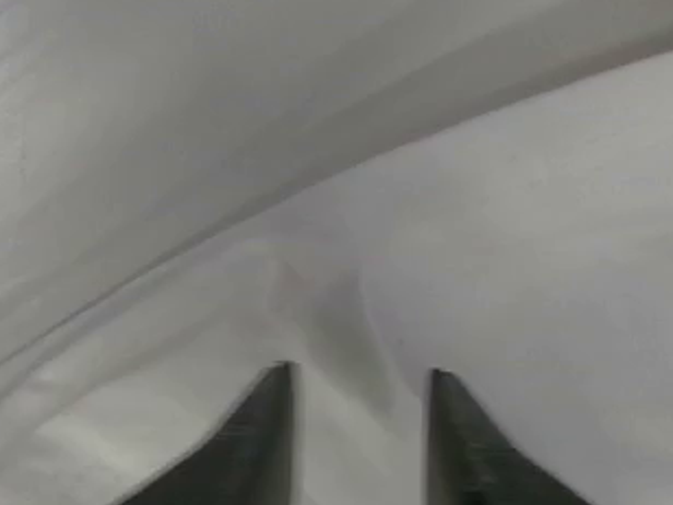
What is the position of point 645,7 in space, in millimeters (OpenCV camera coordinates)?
(68, -54, 206)

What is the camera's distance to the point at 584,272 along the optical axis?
216 mm

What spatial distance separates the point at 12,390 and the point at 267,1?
0.092m

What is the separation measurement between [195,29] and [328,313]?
0.211 feet

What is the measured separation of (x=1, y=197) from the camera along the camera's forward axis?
0.592 ft

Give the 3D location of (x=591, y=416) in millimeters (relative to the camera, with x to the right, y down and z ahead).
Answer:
(62, 40, 226)

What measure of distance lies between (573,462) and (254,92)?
117 mm

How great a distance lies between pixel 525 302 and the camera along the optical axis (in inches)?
8.43

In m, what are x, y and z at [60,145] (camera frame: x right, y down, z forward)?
(-0.052, -0.020, 0.181)

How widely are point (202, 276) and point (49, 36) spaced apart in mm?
54

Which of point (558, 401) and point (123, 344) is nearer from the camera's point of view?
point (123, 344)

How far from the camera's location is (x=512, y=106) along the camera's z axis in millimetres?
197

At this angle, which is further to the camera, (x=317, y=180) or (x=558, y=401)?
(x=558, y=401)

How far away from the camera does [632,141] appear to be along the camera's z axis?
0.651ft

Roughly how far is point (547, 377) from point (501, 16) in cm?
8.3

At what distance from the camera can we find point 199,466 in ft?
0.330

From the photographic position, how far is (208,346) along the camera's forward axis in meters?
0.197

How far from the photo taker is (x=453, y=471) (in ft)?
0.346

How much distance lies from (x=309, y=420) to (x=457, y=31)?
89mm

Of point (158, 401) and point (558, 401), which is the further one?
point (558, 401)

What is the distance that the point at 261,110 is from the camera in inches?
7.46
